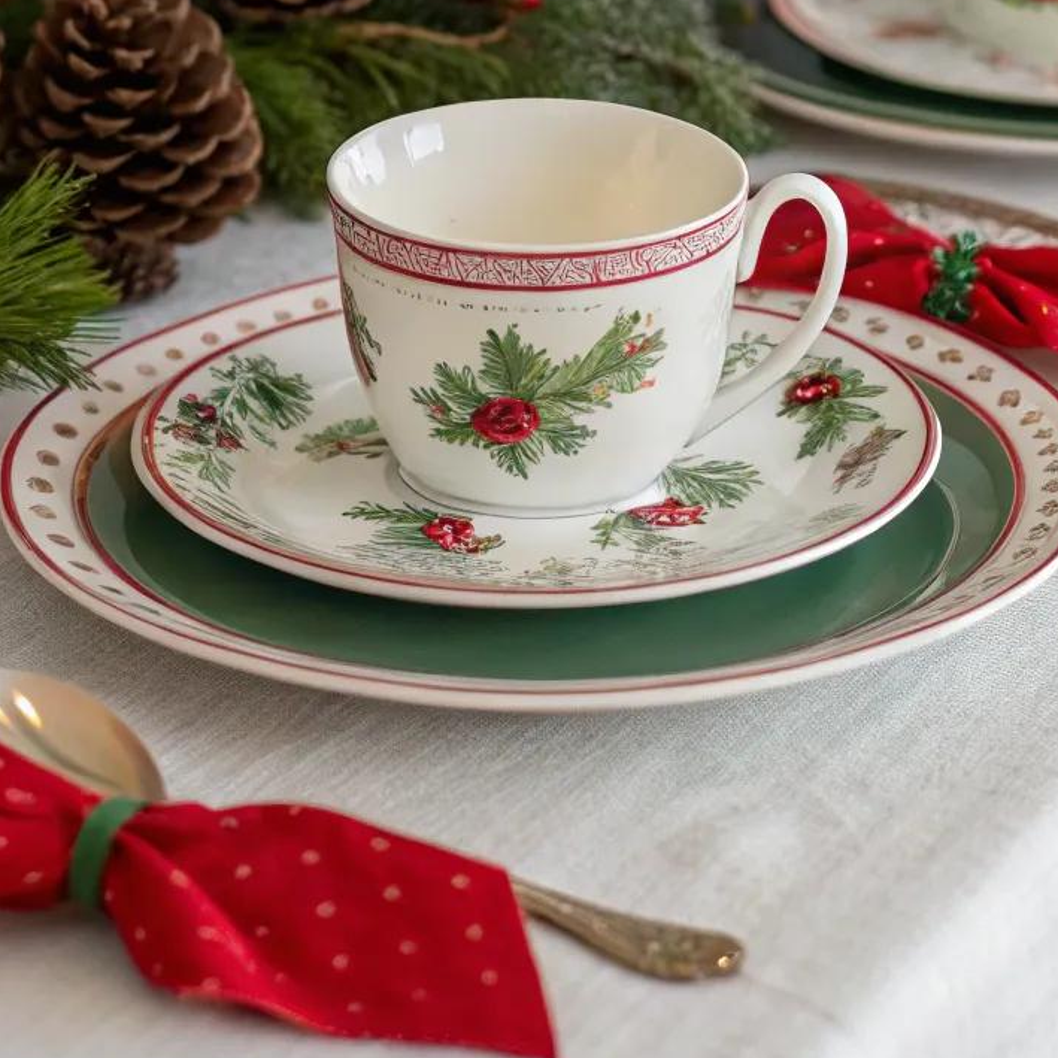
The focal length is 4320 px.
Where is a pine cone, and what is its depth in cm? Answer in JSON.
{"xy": [138, 118], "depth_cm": 103.5}
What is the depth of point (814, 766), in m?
0.86
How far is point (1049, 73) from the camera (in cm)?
115.0
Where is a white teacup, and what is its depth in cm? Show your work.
Position in the image: (552, 294)
Opposite edges: (346, 308), (842, 276)
Apparent size = sqrt((842 - 346)^2 + (308 - 276)^2) = 497 px
Actual size ≈ 10.5 cm
Depth = focal length * actual size / apparent size = 4320 * 10.5 / 497 = 91.3 cm
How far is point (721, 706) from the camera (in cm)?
87.7
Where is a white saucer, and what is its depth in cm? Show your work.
Position in the image: (375, 537)
Opposite edges: (141, 475), (924, 482)
Apparent size = sqrt((924 - 141)^2 + (482 - 475)^2) = 783 px
Actual size ≈ 16.8 cm
Depth = focal length * actual size / apparent size = 4320 * 16.8 / 783 = 92.7 cm
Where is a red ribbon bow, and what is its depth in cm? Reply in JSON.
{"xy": [218, 896], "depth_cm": 80.3}
